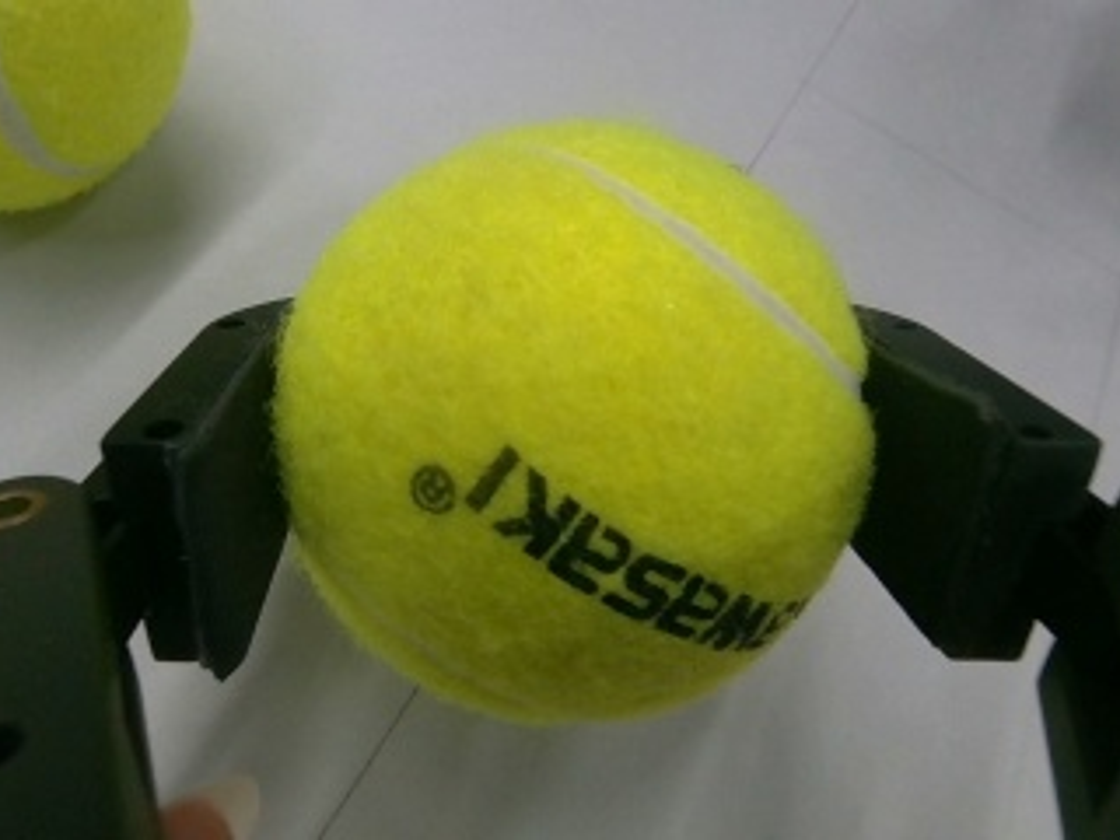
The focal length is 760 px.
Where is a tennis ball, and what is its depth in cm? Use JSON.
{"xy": [575, 432], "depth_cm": 5.5}
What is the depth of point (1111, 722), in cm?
6.4
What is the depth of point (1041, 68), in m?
0.219
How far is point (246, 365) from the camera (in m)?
0.083
